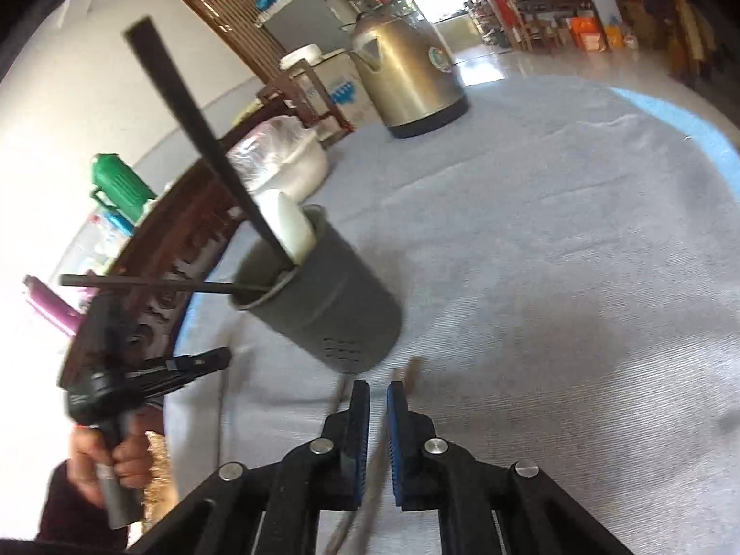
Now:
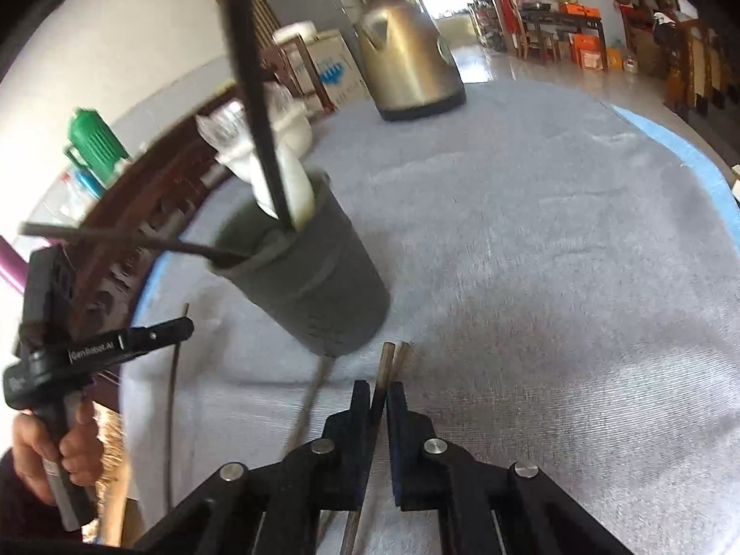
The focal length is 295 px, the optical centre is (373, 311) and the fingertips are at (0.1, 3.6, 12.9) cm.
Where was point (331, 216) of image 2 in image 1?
[332, 245]
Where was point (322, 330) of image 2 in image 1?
[339, 350]
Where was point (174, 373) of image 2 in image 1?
[222, 399]
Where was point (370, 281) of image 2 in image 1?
[380, 301]
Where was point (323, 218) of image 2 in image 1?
[324, 248]
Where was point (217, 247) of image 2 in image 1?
[236, 284]
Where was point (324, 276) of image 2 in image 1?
[333, 303]
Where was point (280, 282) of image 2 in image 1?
[295, 310]
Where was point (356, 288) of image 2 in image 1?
[367, 309]
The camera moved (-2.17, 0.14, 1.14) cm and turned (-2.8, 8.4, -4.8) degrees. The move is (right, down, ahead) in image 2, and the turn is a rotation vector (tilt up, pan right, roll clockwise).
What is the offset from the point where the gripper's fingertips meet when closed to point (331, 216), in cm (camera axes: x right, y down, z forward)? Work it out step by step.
Same point in image 1: (332, 245)
Lens distortion: small
Without the rotation = (332, 245) rotated by (2.8, -8.4, 4.8) degrees = (293, 222)
Disparity in x = 293 - 331 = -38 px
Pixels from centre = 293 - 373 = -80 px
Depth = (focal length * move right - pixels from centre * move ahead) / disparity = (295 * (-2.17) - (-80) * 1.14) / (-38) = (-640.15 - (-91.2)) / (-38) = -548.95 / (-38) = 14.4 cm
Right of the camera: about -2.2 cm
Down from the camera: about -4.9 cm
From the fingertips = (right, down, depth) - fingertips = (-2.2, -4.9, 14.4) - (0.1, 3.6, 12.9) = (-2.3, -8.5, 1.5) cm
Between the fingers? no
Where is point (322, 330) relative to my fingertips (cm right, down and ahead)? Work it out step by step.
Same point in image 1: (339, 350)
Lens distortion: small
Without the rotation = (339, 350) rotated by (2.8, -8.4, 4.8) degrees = (292, 331)
Disparity in x = 292 - 322 = -30 px
Pixels from centre = 292 - 373 = -81 px
Depth = (focal length * move right - pixels from centre * move ahead) / disparity = (295 * (-2.17) - (-81) * 1.14) / (-30) = (-640.15 - (-92.34)) / (-30) = -547.81 / (-30) = 18.3 cm
Right of the camera = (x - centre x) * depth / focal length = (322 - 373) * 18.3 / 295 = -3.2 cm
Down from the camera = (y - centre y) * depth / focal length = (330 - 311) * 18.3 / 295 = 1.2 cm
From the fingertips = (right, down, depth) - fingertips = (-3.2, 1.2, 18.3) - (0.1, 3.6, 12.9) = (-3.3, -2.4, 5.4) cm
Between the fingers? no
